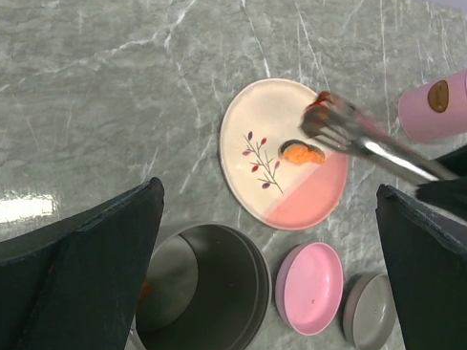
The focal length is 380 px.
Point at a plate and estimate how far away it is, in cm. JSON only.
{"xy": [289, 196], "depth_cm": 50.3}
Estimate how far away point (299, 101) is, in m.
0.547
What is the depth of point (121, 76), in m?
0.416
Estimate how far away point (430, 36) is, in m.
0.813
